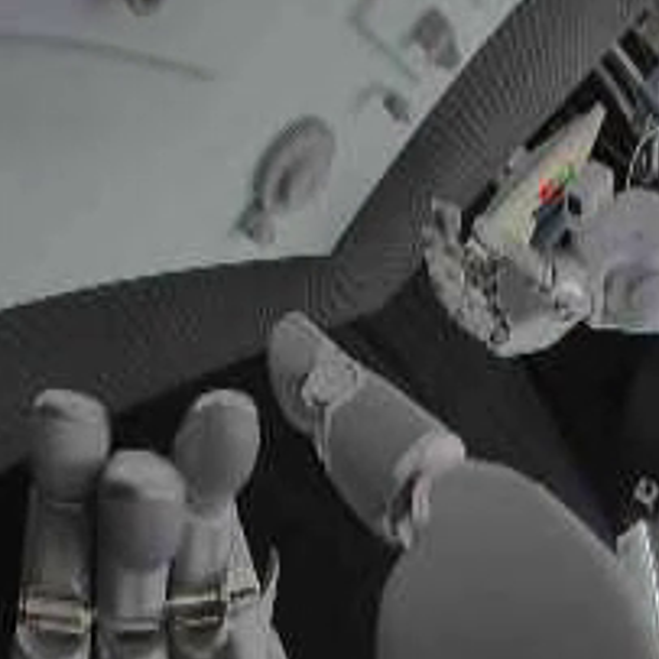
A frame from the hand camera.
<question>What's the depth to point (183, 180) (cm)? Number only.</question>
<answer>22.7</answer>
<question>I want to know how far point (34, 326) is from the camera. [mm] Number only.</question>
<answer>210</answer>
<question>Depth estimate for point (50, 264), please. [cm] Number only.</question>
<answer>18.8</answer>
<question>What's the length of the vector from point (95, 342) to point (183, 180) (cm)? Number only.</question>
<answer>10.4</answer>
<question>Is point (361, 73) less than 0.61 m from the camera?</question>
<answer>yes</answer>
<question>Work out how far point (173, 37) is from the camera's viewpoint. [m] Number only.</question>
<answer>0.160</answer>
